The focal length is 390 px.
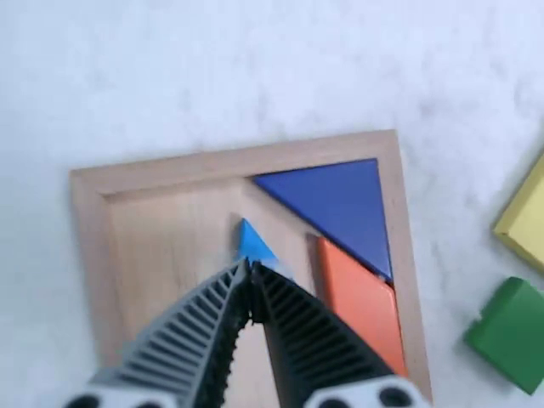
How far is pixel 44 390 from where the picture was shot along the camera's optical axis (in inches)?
5.30

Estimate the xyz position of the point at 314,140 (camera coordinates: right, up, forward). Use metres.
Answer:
(0.017, 0.020, 0.132)

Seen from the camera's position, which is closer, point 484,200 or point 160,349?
point 160,349

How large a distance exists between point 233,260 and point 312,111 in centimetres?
5.9

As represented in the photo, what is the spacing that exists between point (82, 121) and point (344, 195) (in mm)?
91

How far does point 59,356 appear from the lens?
0.134 metres

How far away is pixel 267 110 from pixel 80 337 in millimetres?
102

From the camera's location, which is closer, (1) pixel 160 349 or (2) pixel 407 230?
(1) pixel 160 349

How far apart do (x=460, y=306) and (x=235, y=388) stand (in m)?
0.089

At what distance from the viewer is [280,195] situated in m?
0.131

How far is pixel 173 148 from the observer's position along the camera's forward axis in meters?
0.132

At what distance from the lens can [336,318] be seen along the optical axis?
99mm

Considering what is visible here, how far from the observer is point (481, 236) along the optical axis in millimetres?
144

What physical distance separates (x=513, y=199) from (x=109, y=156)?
5.73 inches

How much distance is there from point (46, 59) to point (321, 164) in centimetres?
9.7

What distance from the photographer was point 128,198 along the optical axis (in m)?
0.129

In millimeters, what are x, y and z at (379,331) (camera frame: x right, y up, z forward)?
(41, -47, 138)

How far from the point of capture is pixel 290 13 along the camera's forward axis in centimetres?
13.2

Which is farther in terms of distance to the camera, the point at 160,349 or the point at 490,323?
the point at 490,323

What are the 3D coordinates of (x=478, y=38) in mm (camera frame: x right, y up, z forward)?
(76, 57, 137)

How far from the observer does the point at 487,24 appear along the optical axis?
5.38 inches
